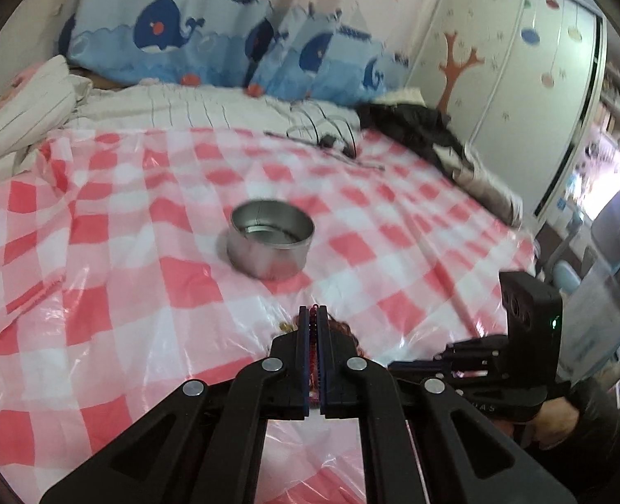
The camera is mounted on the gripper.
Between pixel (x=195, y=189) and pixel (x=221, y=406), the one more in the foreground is pixel (x=221, y=406).
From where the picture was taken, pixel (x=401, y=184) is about 25.6 inches away.
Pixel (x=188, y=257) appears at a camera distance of 9.1 inches.
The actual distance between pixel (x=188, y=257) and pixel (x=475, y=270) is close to 17.7 inches.
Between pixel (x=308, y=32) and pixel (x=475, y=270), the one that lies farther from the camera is pixel (x=308, y=32).
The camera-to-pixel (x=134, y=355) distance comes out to 5.6 inches.
